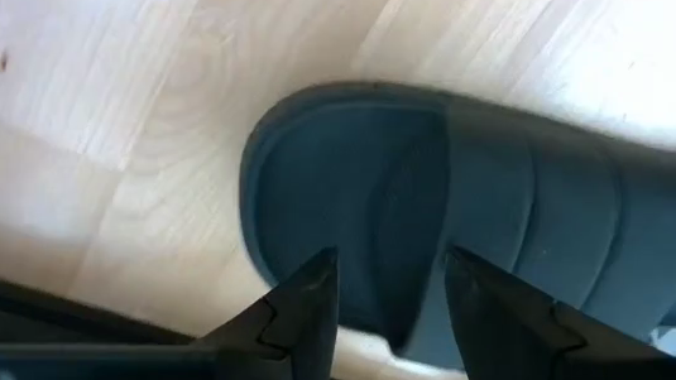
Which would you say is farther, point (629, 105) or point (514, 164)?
point (629, 105)

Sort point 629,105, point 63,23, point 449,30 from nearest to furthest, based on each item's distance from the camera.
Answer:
1. point 63,23
2. point 449,30
3. point 629,105

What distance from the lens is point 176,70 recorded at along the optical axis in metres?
0.125

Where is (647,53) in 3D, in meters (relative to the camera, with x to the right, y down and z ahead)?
(0.121, -0.053, 0.157)

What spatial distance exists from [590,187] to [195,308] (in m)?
0.149

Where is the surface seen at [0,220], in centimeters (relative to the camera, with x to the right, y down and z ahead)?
(-11.0, 1.0, 13.3)

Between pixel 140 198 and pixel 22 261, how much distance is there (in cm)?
4.7

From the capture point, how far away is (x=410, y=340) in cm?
12.7

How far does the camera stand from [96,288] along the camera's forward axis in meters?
0.151

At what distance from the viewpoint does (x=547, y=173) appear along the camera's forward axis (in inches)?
4.76

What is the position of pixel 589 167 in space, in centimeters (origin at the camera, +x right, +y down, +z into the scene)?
(7.9, -0.7, 12.6)

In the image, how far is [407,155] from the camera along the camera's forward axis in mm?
130

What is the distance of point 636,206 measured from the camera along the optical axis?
131mm

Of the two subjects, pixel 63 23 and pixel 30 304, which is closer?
pixel 63 23

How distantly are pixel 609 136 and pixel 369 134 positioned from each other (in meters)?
0.114

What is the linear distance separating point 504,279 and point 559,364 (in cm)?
3.1

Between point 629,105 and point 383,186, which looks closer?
point 383,186

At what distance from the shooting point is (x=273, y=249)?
5.37 inches

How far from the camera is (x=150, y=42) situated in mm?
120

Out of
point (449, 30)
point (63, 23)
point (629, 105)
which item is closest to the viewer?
point (63, 23)

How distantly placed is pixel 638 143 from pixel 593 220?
0.077m

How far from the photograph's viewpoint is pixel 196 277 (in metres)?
0.157

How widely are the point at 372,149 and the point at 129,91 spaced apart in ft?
0.250
